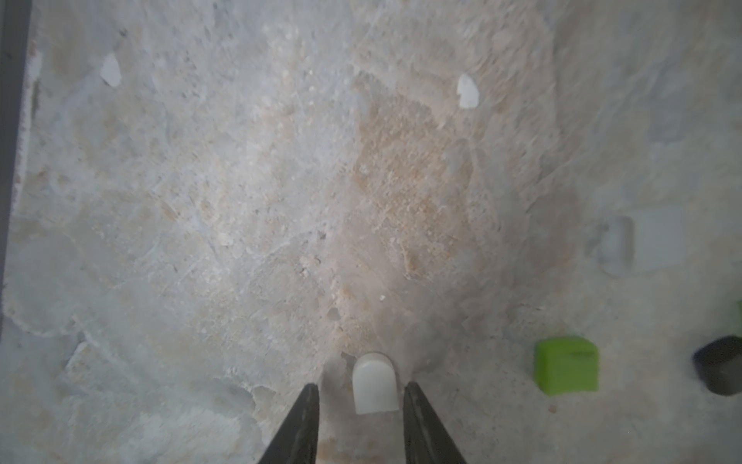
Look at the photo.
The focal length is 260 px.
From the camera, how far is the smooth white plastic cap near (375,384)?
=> Looks like 10.2cm.
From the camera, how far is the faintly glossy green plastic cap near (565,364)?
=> Looks like 9.5cm.
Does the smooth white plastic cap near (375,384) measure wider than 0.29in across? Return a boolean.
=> True
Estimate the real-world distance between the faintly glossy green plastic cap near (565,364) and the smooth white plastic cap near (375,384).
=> Roughly 7.0cm in a straight line.
